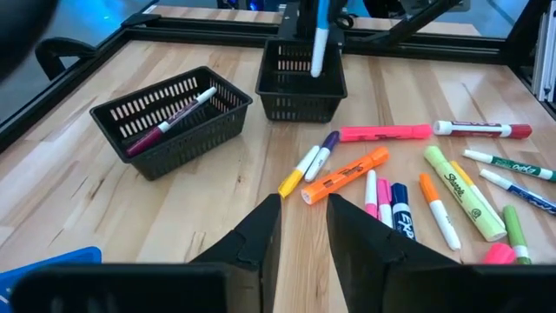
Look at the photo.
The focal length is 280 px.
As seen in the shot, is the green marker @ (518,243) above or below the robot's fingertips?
Below.
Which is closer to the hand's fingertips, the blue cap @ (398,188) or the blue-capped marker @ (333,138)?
The blue cap.
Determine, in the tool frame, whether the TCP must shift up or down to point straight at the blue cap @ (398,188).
Down.
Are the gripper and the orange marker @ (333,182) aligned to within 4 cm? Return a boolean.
False
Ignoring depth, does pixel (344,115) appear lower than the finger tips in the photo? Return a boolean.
False.
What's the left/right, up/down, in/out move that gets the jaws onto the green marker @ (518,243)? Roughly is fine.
21 cm right, then 10 cm down, then 12 cm forward.
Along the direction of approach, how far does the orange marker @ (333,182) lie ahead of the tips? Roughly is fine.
18 cm.
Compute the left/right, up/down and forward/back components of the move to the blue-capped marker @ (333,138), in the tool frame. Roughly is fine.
6 cm right, then 4 cm down, then 24 cm forward.
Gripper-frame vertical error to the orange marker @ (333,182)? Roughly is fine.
7 cm down.
